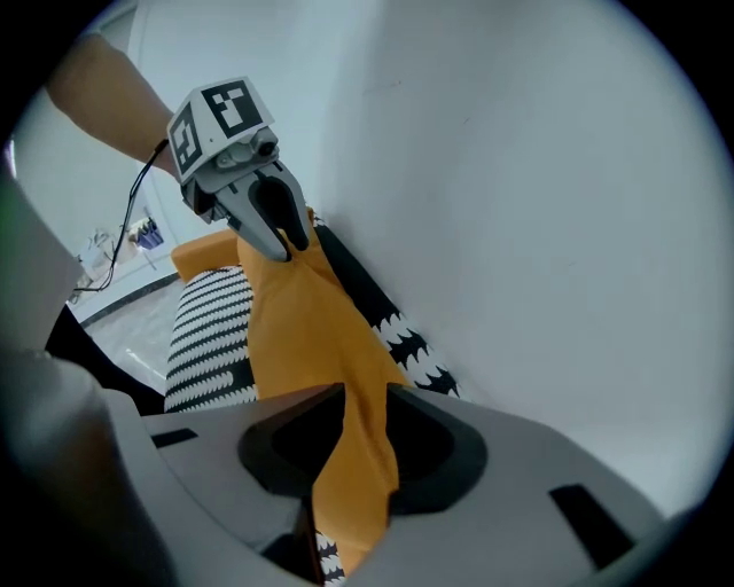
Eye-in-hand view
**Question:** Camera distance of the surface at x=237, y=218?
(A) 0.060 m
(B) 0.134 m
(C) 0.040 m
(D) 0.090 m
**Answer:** B

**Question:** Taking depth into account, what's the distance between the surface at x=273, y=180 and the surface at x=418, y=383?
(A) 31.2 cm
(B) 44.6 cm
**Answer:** A

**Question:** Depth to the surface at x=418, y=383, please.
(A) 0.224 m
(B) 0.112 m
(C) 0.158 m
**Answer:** A

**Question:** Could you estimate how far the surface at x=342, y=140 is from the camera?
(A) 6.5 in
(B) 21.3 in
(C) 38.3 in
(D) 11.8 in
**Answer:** D

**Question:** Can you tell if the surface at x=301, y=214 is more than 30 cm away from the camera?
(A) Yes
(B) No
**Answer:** B

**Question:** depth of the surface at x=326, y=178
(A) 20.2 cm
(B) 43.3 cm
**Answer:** B

